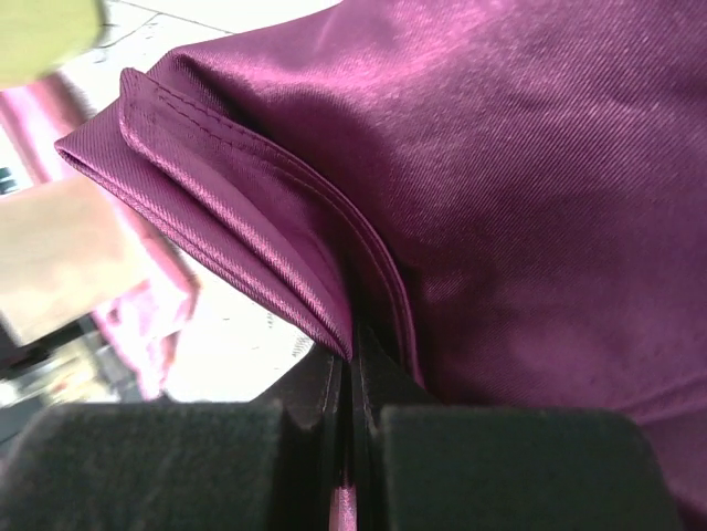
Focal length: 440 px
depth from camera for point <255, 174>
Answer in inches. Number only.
4.2
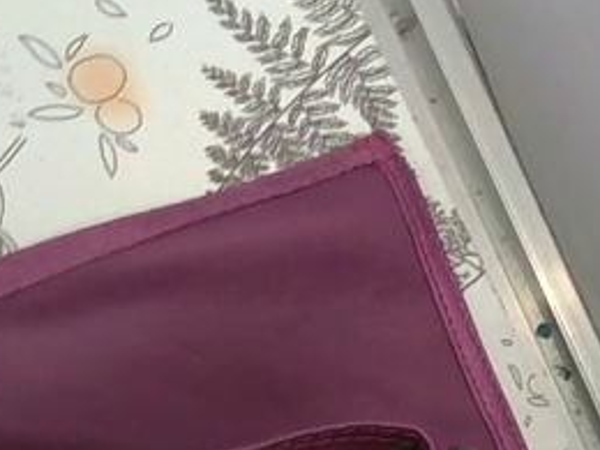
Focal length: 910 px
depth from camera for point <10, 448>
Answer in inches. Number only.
7.8
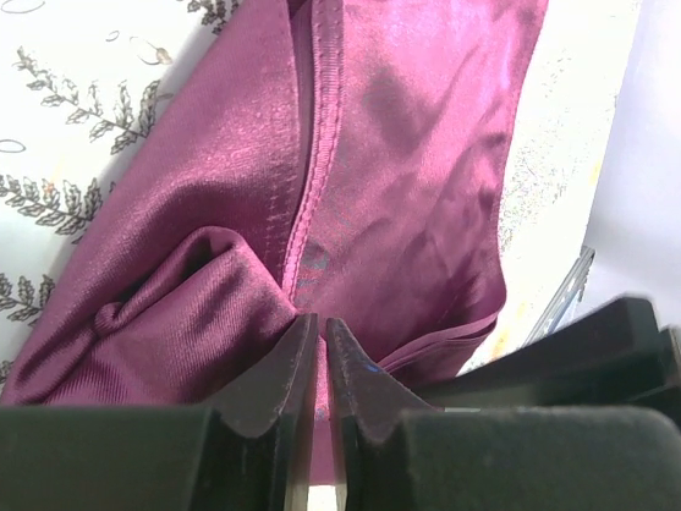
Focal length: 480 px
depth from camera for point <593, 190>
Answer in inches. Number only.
20.2
